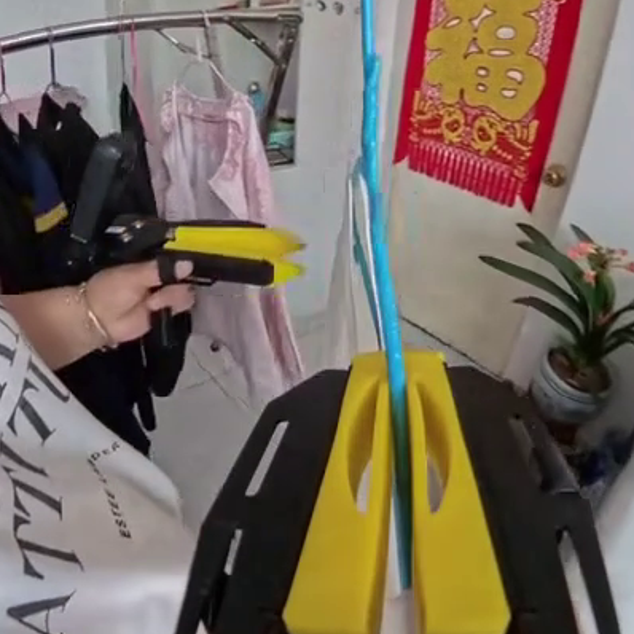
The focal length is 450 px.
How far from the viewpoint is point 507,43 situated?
1.346m

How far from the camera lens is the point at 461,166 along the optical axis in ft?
5.463

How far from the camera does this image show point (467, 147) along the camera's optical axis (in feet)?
5.303

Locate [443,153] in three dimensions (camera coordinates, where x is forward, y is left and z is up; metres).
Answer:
(1.707, -0.498, 0.668)

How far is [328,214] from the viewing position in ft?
6.466

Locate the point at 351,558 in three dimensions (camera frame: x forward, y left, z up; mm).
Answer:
(64, -5, -38)

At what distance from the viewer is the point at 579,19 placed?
1138 millimetres

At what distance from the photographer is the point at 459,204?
5.680ft

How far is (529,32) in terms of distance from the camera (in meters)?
1.275

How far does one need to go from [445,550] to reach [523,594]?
0.015 meters

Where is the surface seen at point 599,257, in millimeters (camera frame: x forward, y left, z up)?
(1095, -786, 184)

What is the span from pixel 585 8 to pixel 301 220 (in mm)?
1387

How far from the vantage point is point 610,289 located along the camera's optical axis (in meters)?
1.130

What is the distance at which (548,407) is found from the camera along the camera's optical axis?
48.21 inches
